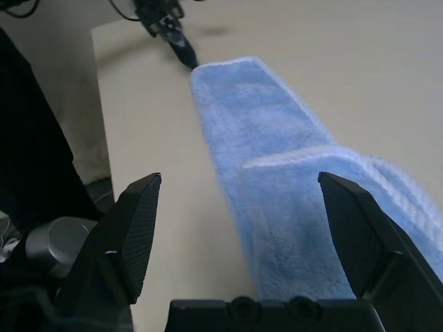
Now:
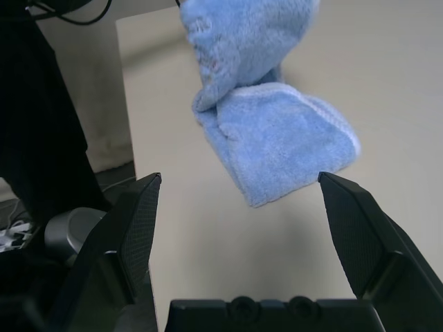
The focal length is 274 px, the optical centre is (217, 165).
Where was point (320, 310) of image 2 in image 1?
on the gripper
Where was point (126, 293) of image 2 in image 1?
on the gripper
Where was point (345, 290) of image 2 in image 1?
hidden
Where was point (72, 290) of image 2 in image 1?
on the gripper
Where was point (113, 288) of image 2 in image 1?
on the gripper
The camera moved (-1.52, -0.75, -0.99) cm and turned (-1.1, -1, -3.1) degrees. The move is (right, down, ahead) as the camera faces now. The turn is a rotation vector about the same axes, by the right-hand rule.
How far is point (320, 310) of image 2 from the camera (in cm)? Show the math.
In image 1: it moves with the camera, so can't triangulate
Depth ~ 6.4 cm
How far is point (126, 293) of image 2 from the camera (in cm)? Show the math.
In image 1: it moves with the camera, so can't triangulate
Depth ~ 8.7 cm
